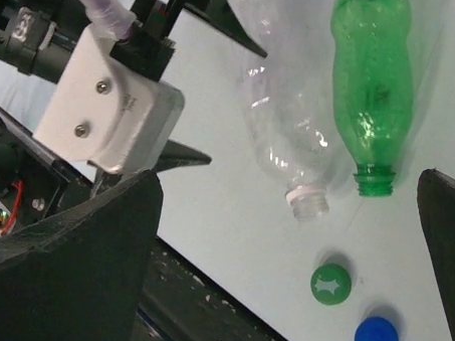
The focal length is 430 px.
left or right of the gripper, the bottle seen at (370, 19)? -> right
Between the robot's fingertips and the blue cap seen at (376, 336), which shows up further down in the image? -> the blue cap seen at (376, 336)
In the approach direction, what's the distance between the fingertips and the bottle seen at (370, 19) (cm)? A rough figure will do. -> 18
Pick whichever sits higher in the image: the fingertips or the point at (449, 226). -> the fingertips
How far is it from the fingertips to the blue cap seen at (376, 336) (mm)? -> 210
